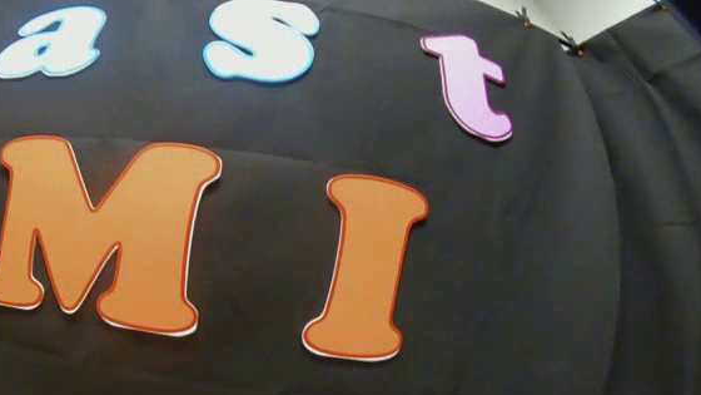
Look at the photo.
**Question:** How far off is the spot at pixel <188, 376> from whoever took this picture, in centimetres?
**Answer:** Looking through the camera, the spot at pixel <188, 376> is about 47.2 cm away.

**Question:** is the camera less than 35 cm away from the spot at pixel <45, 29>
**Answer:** no

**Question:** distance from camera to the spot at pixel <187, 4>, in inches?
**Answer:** In this image, the depth of the spot at pixel <187, 4> is roughly 25.6 in.

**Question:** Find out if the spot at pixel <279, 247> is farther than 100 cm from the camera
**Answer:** no

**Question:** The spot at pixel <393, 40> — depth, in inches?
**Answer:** The camera is separated from the spot at pixel <393, 40> by 28.8 in.

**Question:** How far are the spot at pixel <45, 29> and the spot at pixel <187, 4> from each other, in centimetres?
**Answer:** The estimated distance from the spot at pixel <187, 4> to the spot at pixel <45, 29> is 28.2 cm.

